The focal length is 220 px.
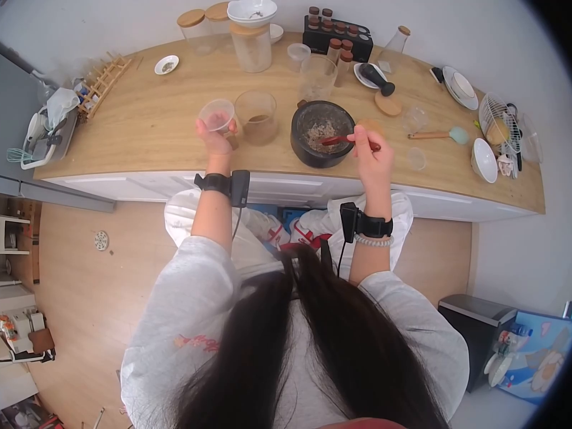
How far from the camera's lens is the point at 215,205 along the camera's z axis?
387mm

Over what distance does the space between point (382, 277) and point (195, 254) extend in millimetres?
325

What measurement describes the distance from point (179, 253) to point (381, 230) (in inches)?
13.37

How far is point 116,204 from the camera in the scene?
1213mm

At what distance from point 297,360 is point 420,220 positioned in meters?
1.399

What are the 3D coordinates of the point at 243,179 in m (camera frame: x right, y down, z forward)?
(-0.080, -0.066, 0.410)

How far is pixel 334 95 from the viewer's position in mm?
525

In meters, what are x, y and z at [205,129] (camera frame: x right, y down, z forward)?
(-0.141, -0.154, 0.356)

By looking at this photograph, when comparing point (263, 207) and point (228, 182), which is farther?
point (263, 207)

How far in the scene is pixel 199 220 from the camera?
373 mm

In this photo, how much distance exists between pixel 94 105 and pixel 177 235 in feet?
1.987

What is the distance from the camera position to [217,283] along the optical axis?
1.031 feet

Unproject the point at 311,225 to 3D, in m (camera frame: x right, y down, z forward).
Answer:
(0.097, 0.040, 0.819)

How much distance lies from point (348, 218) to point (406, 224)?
11.62 inches

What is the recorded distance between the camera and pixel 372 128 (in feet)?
1.684

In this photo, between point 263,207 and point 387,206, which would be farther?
point 263,207

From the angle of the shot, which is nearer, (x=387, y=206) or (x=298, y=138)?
(x=387, y=206)

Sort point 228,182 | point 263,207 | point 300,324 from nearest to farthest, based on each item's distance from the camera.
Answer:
1. point 300,324
2. point 228,182
3. point 263,207

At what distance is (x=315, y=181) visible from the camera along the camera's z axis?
64.5cm

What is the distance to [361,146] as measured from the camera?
0.315 m

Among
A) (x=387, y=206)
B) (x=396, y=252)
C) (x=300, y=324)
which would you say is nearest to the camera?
(x=300, y=324)

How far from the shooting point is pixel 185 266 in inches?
12.82

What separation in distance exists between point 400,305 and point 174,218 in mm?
549
